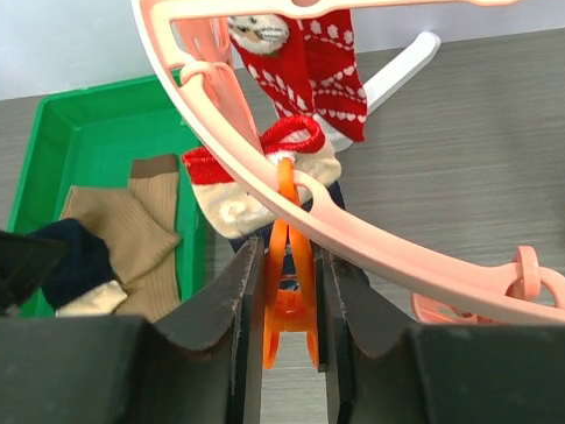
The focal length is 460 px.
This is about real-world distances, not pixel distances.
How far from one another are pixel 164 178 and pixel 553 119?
490 mm

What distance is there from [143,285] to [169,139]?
21.5 centimetres

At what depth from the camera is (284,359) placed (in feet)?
1.596

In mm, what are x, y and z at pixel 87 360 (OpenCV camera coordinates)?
(-14, 11, 34)

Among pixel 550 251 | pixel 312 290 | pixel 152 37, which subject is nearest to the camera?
pixel 312 290

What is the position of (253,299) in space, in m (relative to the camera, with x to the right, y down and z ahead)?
(-0.006, 0.019, 0.099)

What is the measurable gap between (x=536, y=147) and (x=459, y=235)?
145 mm

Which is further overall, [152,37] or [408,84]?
[408,84]

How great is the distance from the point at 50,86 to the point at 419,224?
60.2 cm

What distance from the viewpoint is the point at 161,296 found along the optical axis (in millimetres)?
528

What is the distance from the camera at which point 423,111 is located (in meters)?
0.570

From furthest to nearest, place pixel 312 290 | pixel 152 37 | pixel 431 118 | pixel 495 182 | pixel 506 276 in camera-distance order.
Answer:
1. pixel 431 118
2. pixel 495 182
3. pixel 152 37
4. pixel 312 290
5. pixel 506 276

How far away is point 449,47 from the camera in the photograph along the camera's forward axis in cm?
60.0

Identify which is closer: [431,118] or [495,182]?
[495,182]

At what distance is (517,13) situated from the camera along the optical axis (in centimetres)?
55.5

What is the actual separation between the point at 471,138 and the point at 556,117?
0.103 m

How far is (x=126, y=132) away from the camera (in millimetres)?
667

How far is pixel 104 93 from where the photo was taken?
25.03 inches

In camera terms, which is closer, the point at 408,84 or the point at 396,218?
the point at 396,218

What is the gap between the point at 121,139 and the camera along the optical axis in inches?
26.13

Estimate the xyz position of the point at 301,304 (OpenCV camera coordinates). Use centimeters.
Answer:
(0.6, 2.7, 13.5)

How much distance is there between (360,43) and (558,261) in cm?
37.1

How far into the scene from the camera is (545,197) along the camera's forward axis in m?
0.490
